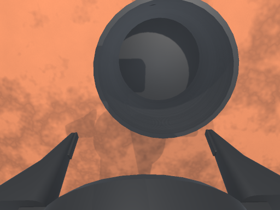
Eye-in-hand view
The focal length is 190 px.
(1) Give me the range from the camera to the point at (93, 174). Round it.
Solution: Approximately 0.25 metres
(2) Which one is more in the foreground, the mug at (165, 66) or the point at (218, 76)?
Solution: The point at (218, 76)
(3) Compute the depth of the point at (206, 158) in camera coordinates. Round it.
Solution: Approximately 0.23 metres
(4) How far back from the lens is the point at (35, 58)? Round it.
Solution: Approximately 0.20 metres
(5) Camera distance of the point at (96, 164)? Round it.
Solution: Approximately 0.24 metres
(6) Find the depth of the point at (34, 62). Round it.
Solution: Approximately 0.20 metres
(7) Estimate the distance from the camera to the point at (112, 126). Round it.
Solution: Approximately 0.22 metres
